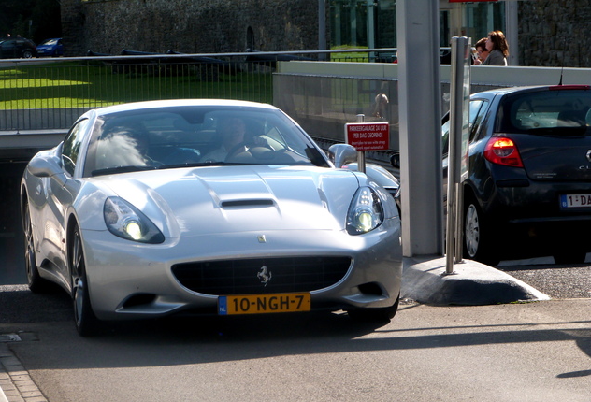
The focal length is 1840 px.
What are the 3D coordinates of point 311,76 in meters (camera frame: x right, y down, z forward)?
(0.28, -2.13, 31.43)

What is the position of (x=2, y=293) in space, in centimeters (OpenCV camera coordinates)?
(-223, 70, 1403)

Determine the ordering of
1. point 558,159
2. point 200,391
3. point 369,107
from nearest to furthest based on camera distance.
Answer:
point 200,391
point 558,159
point 369,107

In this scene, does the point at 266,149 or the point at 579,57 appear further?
the point at 579,57

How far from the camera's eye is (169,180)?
35.1 feet

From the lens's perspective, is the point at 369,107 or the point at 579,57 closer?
the point at 369,107

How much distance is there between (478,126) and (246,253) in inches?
253

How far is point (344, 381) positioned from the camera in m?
8.42

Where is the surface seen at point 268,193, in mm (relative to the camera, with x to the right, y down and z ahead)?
(-151, -45, 10476)

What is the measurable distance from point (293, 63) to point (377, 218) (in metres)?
23.1

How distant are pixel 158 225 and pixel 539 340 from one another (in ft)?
7.00

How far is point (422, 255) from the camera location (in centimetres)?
1412

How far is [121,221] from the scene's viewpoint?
10089 millimetres

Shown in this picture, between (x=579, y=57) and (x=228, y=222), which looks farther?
(x=579, y=57)

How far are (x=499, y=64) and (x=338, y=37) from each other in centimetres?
4468

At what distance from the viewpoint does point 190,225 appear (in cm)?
993

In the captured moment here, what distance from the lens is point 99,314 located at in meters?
10.1

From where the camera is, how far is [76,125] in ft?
43.4

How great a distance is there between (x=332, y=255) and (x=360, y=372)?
1.32m

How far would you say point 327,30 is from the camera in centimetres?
7767

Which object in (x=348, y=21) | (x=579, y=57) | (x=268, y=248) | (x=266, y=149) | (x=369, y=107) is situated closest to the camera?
(x=268, y=248)

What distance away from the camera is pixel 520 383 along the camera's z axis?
27.1 ft

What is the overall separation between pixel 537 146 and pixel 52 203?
4585 mm
